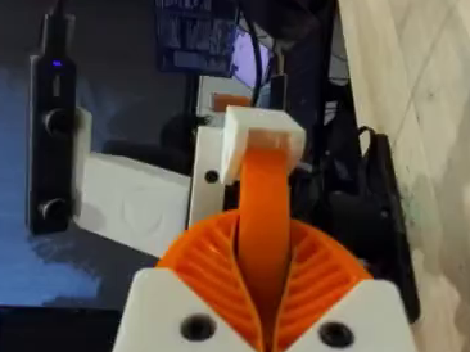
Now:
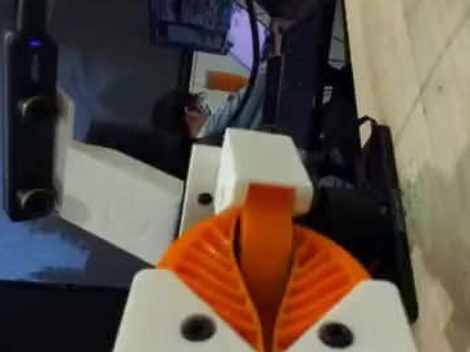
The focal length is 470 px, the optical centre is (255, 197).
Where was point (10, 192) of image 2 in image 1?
[33, 203]
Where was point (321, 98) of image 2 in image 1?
[323, 114]
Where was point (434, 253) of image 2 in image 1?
[432, 252]
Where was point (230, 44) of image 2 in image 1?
[235, 67]
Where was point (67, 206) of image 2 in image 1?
[84, 214]
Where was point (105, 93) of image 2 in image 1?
[115, 120]
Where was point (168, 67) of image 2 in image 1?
[175, 93]
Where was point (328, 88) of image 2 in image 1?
[330, 105]
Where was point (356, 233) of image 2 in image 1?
[357, 237]
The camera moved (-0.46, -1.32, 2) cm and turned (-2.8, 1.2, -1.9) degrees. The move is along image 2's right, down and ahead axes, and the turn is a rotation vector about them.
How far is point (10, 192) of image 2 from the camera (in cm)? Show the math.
Same point in image 1: (33, 203)
Lens distortion: small
Without the rotation = (33, 203) rotated by (2.8, -1.2, 1.9) degrees = (21, 172)
Shift in y = 172 - 192 = -20 px
Pixels from centre = 172 - 197 = -25 px
Depth = (focal length * move down - pixels from centre * move ahead) / shift = (470 * (-1.32) - (-25) * 2) / (-20) = (-620.4 - (-50)) / (-20) = -570.4 / (-20) = 28.5 cm
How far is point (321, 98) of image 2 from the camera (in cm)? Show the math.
Same point in image 1: (323, 114)
Lens distortion: small
Without the rotation = (323, 114) rotated by (2.8, -1.2, 1.9) degrees = (317, 93)
Shift in y = 93 - 98 = -5 px, too small to triangulate
Depth by eye: about 78.3 cm
